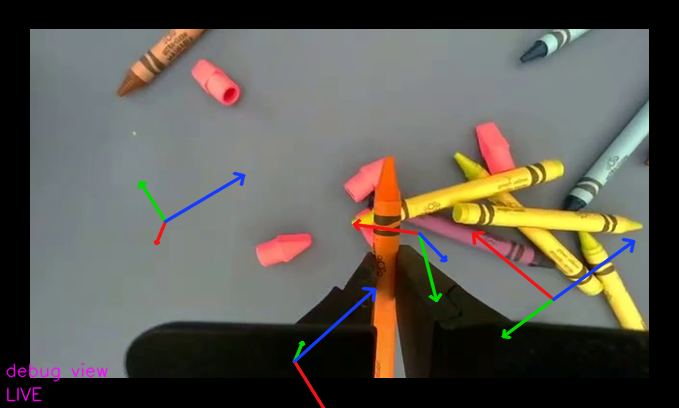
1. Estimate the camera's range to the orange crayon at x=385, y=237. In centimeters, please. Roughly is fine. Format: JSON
{"value_cm": 10}
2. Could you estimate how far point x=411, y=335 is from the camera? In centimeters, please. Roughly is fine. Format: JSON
{"value_cm": 7}
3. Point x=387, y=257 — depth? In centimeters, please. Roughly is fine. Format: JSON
{"value_cm": 9}
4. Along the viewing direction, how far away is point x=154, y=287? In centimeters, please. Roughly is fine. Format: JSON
{"value_cm": 15}
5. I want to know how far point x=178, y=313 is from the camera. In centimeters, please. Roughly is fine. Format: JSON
{"value_cm": 15}
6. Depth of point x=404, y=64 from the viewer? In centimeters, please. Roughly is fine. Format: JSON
{"value_cm": 14}
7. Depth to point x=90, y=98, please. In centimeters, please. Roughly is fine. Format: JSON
{"value_cm": 14}
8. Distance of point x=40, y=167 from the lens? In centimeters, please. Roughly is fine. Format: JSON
{"value_cm": 15}
